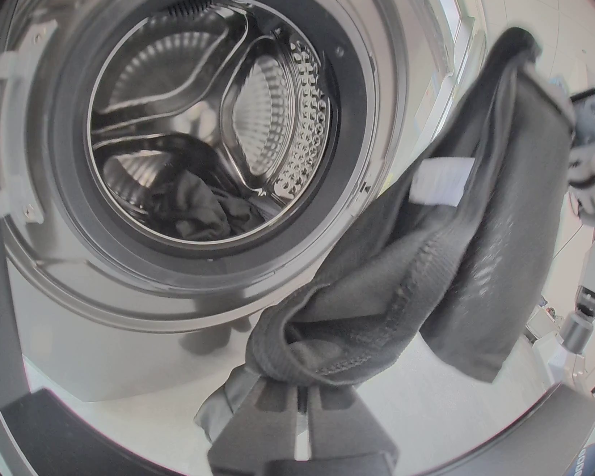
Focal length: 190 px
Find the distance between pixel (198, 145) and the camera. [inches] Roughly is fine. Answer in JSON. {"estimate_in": 13}
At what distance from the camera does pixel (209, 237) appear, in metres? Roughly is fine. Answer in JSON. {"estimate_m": 0.25}
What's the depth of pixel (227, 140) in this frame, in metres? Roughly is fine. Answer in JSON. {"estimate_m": 0.37}
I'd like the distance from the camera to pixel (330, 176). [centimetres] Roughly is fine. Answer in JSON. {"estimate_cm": 26}
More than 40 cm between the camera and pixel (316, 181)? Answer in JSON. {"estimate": false}
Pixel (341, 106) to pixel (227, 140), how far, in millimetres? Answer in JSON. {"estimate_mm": 271}
